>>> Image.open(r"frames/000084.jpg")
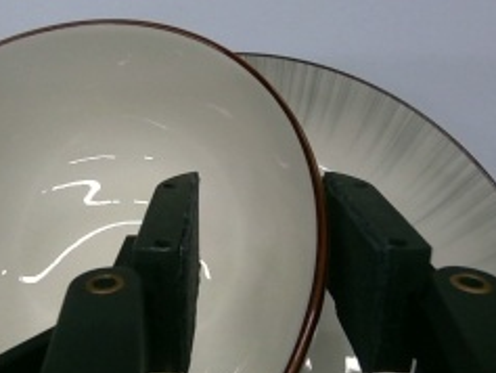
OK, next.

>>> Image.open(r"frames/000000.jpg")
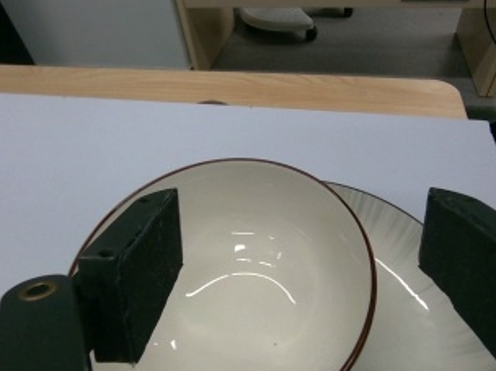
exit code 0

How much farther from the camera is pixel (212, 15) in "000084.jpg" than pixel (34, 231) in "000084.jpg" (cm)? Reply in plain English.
Behind pixel (34, 231) in "000084.jpg", at a greater camera distance, sits pixel (212, 15) in "000084.jpg", by 8.0cm.
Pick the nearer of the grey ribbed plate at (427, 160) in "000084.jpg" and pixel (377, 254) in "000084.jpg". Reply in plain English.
From the camera's viewpoint, the closer of the grey ribbed plate at (427, 160) in "000084.jpg" and pixel (377, 254) in "000084.jpg" is pixel (377, 254) in "000084.jpg".
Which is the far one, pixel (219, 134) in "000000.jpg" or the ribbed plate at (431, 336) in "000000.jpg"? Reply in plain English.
Out of pixel (219, 134) in "000000.jpg" and the ribbed plate at (431, 336) in "000000.jpg", the one further from the camera is pixel (219, 134) in "000000.jpg".
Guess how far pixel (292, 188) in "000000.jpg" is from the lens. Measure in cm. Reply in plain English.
The camera is separated from pixel (292, 188) in "000000.jpg" by 16.0cm.
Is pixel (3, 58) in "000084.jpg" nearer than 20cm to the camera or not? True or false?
true
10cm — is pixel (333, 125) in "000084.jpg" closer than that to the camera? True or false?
false
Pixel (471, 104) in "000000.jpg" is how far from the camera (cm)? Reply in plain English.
The camera is separated from pixel (471, 104) in "000000.jpg" by 120.7cm.
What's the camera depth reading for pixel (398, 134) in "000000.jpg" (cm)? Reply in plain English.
Pixel (398, 134) in "000000.jpg" appears at a camera distance of 27.6cm.
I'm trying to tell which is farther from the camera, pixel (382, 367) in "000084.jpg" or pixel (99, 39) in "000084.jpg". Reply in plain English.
As for pixel (382, 367) in "000084.jpg" and pixel (99, 39) in "000084.jpg", the farther away is pixel (99, 39) in "000084.jpg".
